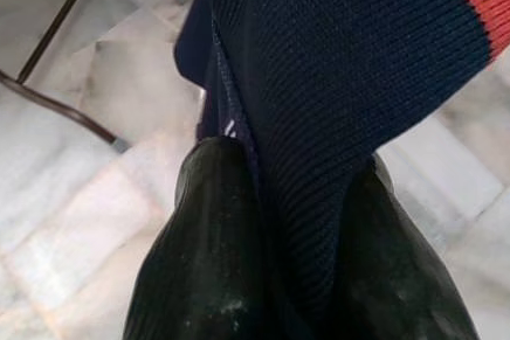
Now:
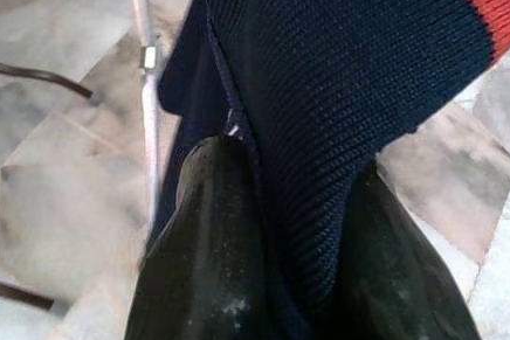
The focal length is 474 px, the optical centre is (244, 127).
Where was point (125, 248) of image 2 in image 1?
[181, 114]
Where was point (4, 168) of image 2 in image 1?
[98, 43]
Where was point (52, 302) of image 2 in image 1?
[115, 138]
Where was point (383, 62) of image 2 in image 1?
on the gripper
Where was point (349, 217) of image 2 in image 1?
on the gripper
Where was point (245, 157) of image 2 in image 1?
on the gripper
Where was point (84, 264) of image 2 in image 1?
[146, 120]
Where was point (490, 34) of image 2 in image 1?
on the gripper
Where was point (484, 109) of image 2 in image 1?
out of view
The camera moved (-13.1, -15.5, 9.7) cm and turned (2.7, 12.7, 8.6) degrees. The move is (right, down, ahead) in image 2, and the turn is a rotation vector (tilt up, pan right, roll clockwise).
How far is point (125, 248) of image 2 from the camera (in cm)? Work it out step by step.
Match in image 1: (181, 114)
Lens distortion: small
Corrected for the turn = (181, 114) rotated by (-2.7, -12.7, -8.6) degrees = (70, 155)
Parallax in y = 155 - 248 = -93 px
Pixels from centre = 155 - 127 = 28 px
Depth = (focal length * move down - pixels from centre * move ahead) / parallax = (474 * (-15.5) - 28 * 9.7) / (-93) = (-7347 - 271.6) / (-93) = -7618.6 / (-93) = 81.9 cm
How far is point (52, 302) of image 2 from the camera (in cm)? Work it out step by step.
Match in image 1: (115, 138)
Lens distortion: small
Corrected for the turn = (115, 138) rotated by (-2.7, -12.7, -8.6) degrees = (-2, 192)
Parallax in y = 192 - 302 = -110 px
Pixels from centre = 192 - 127 = 65 px
Depth = (focal length * move down - pixels from centre * move ahead) / parallax = (474 * (-15.5) - 65 * 9.7) / (-110) = (-7347 - 630.5) / (-110) = -7977.5 / (-110) = 72.5 cm
